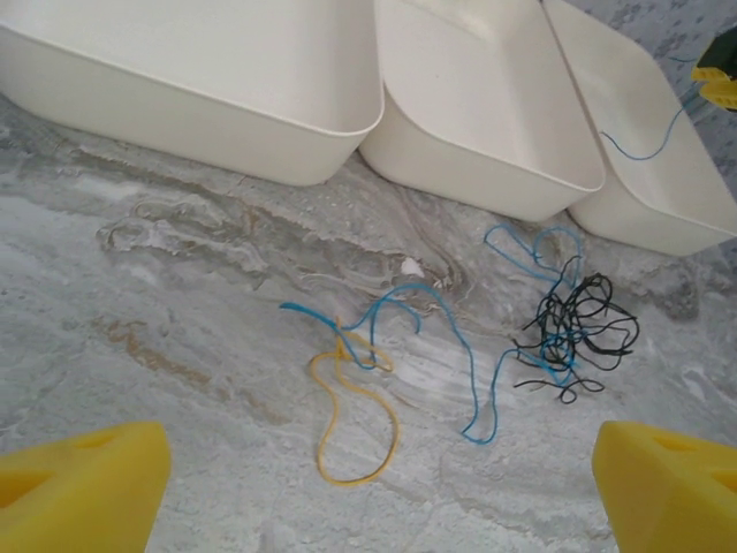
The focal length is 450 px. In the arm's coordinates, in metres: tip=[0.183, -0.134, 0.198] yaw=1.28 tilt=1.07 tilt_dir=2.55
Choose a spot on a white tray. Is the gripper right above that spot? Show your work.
White tray: at (255, 86)
Spot straight below the gripper: (214, 508)
Gap right in the picture ~ -0.027 m (measured in the arm's xy plane; from this camera angle, the point appears right of the landing spot)
Gap up in the picture ~ 0.317 m
Picture right, in the arm's axes = (cos(yaw), sin(yaw)) = (cos(1.28), sin(1.28)) = (0.287, 0.958)
Picture up, in the arm's axes = (-sin(yaw), cos(yaw)) = (-0.958, 0.287)
Move = gap right * picture right + gap up * picture up = -0.027 * (0.287, 0.958) + 0.317 * (-0.958, 0.287) = (-0.311, 0.065) m
New position = tip + move = (0.183, -0.134) + (-0.311, 0.065) = (-0.128, -0.069) m
Length of the move = sqrt((-0.311)**2 + 0.065**2) = 0.318 m
Lined up (within 0.02 m)? 0.318 >= 0.02, so no
